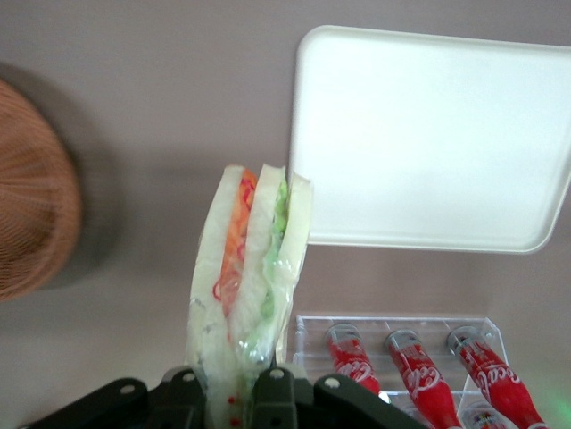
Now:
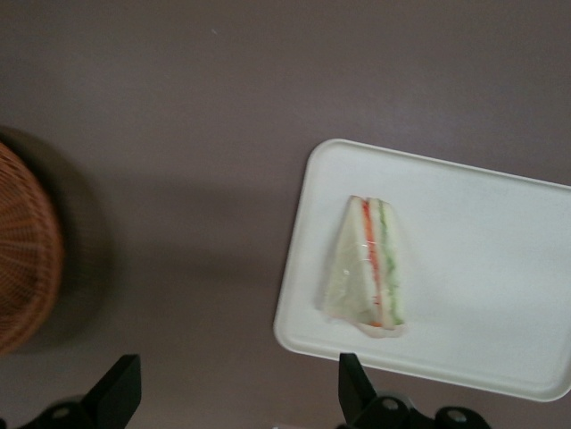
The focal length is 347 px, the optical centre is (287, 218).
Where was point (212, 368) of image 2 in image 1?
hidden
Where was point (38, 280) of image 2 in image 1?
[55, 214]
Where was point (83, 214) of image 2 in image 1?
[82, 143]
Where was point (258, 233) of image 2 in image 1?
[258, 136]
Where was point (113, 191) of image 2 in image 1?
[108, 114]
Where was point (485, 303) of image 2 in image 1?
[474, 172]
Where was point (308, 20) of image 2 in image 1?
out of view
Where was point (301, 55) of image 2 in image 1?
out of view
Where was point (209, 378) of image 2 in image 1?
hidden
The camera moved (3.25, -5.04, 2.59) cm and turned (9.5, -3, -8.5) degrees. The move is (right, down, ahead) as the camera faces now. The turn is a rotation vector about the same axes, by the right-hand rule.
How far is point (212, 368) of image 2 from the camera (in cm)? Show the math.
Same point in image 1: hidden, so can't triangulate
Depth by eye: about 45.6 cm
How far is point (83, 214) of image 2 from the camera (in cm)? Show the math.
Same point in image 1: (82, 143)
Lens distortion: small
Corrected for the turn = (82, 143) rotated by (-9.5, 3, 8.5) degrees = (119, 176)
Shift in y = 176 - 214 = -38 px
Pixels from centre = 176 - 218 = -42 px
Depth = (focal length * move down - pixels from centre * move ahead) / shift = (347 * (-5.04) - (-42) * 2.59) / (-38) = (-1748.88 - (-108.78)) / (-38) = -1640.1 / (-38) = 43.2 cm
